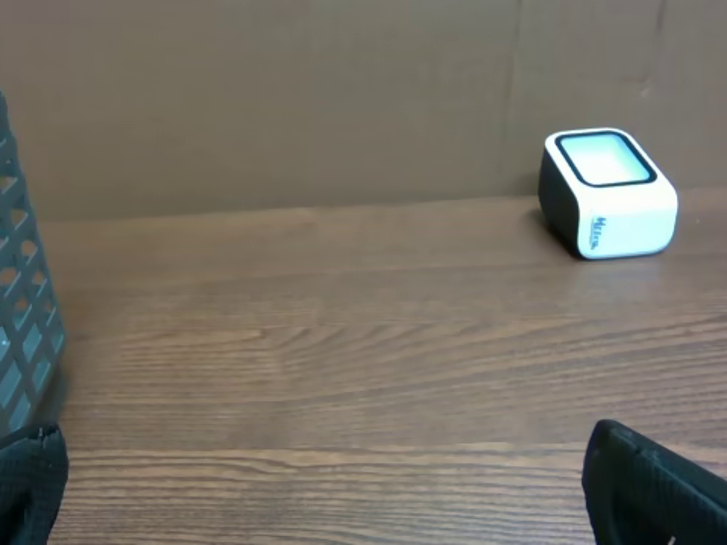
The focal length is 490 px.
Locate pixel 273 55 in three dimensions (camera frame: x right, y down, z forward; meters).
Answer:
(-0.103, -0.247, 0.551)

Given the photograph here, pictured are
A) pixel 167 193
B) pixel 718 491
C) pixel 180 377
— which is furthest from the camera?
pixel 167 193

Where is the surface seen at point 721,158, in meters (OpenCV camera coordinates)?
(0.416, -0.133, 0.611)

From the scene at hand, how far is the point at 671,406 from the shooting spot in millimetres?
324

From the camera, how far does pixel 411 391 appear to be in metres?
0.34

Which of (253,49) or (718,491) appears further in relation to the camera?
(253,49)

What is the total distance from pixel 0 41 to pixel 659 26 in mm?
738

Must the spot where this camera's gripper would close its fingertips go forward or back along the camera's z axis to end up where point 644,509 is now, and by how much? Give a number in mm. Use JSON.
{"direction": "back", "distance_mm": 19}

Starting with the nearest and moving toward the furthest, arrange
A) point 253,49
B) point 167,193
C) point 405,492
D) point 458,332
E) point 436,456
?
point 405,492
point 436,456
point 458,332
point 253,49
point 167,193

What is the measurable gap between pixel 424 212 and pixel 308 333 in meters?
0.26

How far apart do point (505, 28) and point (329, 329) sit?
1.244 feet

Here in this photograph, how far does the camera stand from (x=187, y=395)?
341 mm

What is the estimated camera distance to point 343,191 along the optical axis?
2.076 ft

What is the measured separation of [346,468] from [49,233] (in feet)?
1.71

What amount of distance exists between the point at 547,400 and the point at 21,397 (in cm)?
32.0

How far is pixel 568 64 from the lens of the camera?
557 mm

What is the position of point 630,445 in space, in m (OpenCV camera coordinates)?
(0.043, 0.028, 0.083)

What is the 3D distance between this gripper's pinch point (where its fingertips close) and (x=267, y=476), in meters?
0.21

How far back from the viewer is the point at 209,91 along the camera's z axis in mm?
572

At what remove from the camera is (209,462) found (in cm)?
29.2

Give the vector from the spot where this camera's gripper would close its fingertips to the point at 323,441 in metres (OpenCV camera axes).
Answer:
(-0.015, 0.071, 0.210)

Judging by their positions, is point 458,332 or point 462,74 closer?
point 458,332

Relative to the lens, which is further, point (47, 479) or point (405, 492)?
point (405, 492)

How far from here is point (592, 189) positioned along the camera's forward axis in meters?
0.47

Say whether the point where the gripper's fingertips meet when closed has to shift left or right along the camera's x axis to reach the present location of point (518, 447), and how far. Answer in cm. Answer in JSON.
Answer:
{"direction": "right", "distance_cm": 10.1}

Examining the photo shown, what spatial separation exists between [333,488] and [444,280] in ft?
0.77

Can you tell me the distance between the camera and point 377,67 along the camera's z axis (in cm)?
55.8
